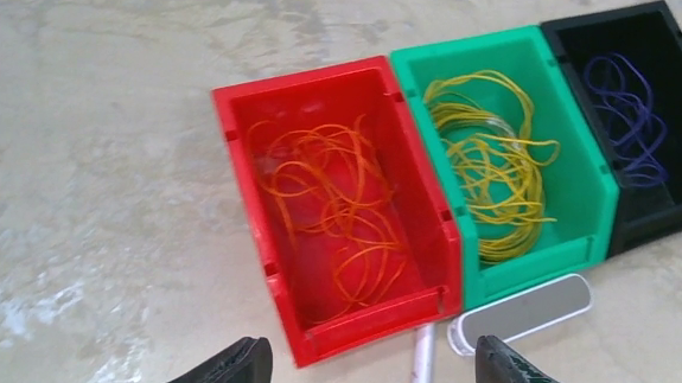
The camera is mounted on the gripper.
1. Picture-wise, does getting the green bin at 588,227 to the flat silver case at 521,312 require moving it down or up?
down
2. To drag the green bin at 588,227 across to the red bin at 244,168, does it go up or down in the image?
up
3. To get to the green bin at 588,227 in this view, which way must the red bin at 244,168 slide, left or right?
right
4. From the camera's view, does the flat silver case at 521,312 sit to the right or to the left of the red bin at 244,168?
right
